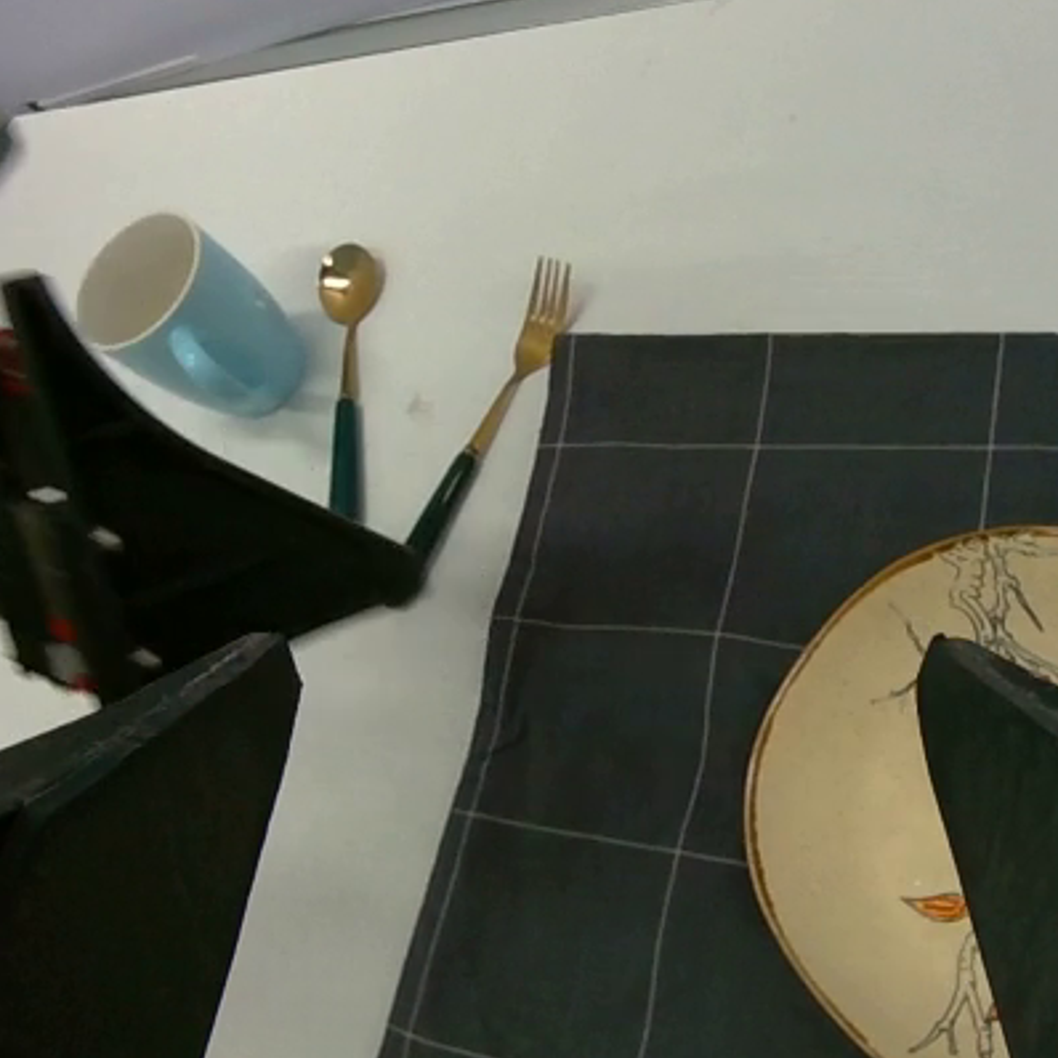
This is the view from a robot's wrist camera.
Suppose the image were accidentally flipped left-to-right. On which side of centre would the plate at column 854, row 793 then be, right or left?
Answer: Left.
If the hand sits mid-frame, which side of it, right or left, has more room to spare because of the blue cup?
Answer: Right.
